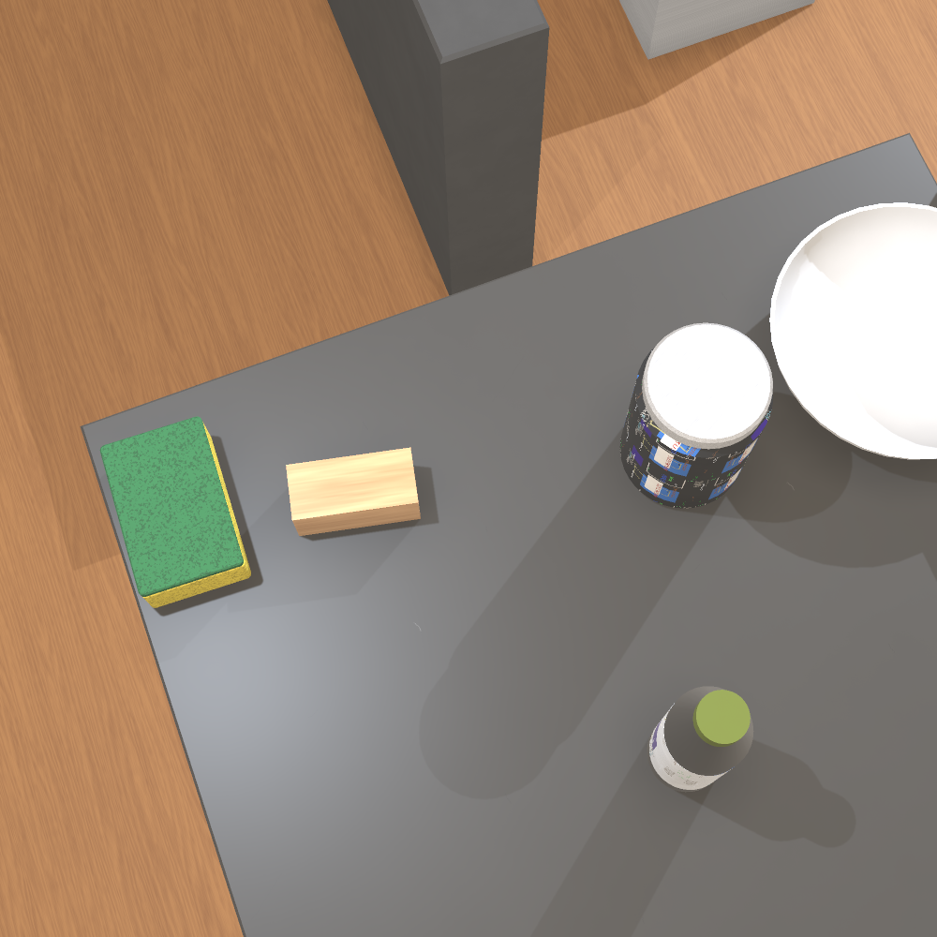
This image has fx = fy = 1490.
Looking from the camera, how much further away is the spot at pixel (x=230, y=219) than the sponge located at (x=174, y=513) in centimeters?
Approx. 103.7 cm.
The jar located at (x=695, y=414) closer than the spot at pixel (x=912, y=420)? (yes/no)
Yes.
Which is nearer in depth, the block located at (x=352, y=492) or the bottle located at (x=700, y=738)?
The bottle.
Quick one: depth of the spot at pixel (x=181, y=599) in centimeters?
Approx. 101.1 cm.
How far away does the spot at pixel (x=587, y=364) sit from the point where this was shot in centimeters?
Approx. 106.4 cm.
